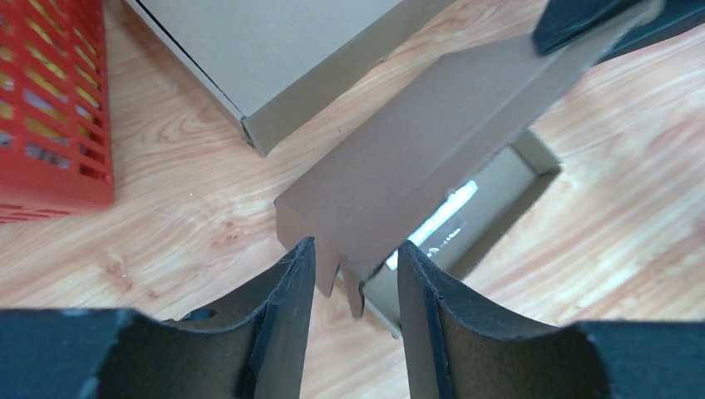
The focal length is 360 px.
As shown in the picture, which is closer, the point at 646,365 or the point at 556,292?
the point at 646,365

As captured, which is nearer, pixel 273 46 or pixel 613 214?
pixel 273 46

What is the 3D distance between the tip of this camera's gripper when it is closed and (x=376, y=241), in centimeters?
1.2

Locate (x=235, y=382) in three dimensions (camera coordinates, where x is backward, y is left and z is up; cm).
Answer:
(-5.8, 2.0, -2.9)

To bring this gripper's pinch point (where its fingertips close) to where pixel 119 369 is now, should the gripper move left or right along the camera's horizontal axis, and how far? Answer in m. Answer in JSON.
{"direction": "left", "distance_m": 0.020}

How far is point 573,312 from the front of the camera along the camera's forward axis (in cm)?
31.3

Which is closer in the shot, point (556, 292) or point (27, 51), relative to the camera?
point (27, 51)

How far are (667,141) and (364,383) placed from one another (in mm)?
374

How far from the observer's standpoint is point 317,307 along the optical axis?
0.288 m

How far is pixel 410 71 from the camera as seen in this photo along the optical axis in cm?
33.7

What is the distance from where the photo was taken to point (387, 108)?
28.5 centimetres

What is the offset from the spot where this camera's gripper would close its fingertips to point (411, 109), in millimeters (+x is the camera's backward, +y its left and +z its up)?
(-104, -38, 83)

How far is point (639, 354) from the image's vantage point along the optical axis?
32 mm

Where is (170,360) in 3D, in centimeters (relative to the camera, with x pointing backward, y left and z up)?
(-4.0, 2.1, -1.8)

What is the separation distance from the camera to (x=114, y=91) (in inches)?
11.86

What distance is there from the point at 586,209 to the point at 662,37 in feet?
0.558

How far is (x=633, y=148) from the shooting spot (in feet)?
1.148

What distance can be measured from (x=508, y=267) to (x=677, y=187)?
0.647ft

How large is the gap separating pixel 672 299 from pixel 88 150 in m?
0.500

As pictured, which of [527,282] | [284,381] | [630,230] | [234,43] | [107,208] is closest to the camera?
[284,381]

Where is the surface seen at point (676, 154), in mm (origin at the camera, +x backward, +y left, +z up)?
(-354, -317, 49)

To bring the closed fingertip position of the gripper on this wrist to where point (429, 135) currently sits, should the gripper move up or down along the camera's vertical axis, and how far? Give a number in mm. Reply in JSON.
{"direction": "up", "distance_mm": 56}

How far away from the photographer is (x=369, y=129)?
271 mm

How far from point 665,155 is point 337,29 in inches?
13.44

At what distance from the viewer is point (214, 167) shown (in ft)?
0.985

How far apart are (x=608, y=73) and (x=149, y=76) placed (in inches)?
17.34

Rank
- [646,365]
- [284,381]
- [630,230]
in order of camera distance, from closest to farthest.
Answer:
[646,365], [284,381], [630,230]
